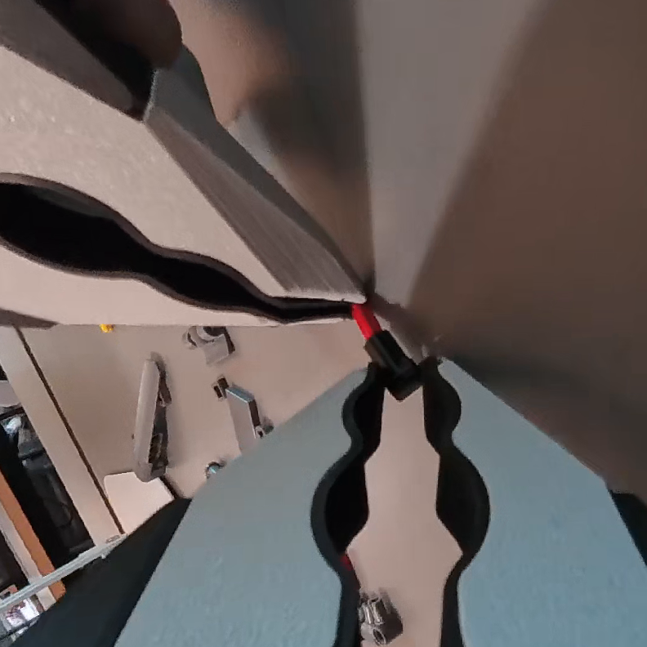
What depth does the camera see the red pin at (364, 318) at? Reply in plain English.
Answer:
Maybe 16.2 cm.
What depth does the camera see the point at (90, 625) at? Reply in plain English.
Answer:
Maybe 7.4 cm.
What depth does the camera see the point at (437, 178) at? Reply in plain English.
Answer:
Maybe 13.4 cm.
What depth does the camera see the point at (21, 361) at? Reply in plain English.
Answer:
Maybe 58.4 cm.
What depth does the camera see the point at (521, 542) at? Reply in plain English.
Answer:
Maybe 7.9 cm.
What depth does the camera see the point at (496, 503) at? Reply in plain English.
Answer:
Maybe 8.7 cm.
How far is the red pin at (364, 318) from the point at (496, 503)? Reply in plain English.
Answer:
They're about 8.0 cm apart.
